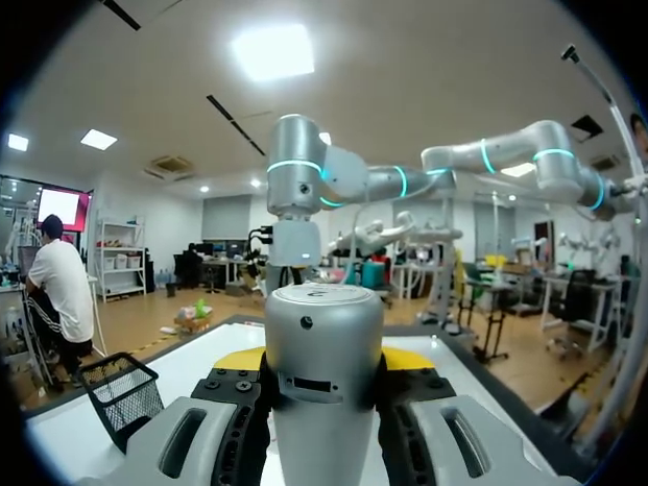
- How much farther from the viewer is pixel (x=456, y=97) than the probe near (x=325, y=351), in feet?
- roughly 5.2 ft
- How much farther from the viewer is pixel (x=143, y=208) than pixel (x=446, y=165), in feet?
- roughly 10.3 ft
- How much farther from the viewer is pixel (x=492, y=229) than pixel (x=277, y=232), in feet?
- roughly 11.0 ft
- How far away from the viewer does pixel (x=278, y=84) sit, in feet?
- roughly 5.9 ft
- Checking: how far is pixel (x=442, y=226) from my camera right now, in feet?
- roughly 5.9 ft
